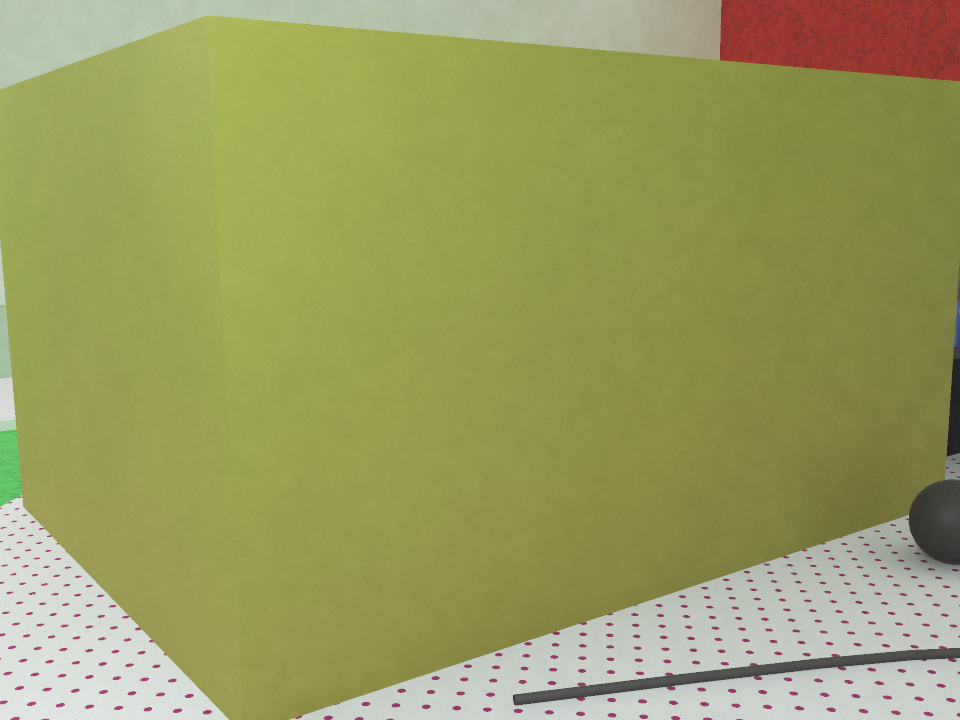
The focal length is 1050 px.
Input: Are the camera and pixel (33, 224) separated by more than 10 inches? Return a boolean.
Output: True
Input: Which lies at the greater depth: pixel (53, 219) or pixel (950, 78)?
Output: Pixel (950, 78)
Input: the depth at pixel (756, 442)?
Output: 18.3 inches
